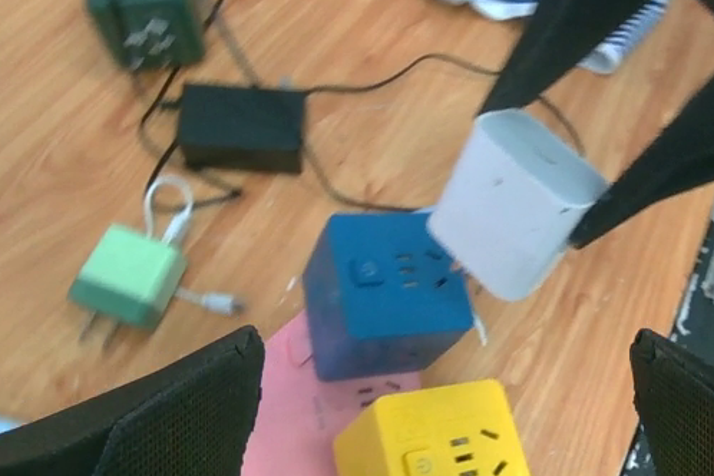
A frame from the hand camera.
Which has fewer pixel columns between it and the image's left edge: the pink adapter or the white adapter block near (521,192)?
the pink adapter
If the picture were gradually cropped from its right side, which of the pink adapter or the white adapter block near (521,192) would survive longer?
the pink adapter
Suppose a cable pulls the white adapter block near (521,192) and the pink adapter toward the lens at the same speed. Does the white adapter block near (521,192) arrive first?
yes
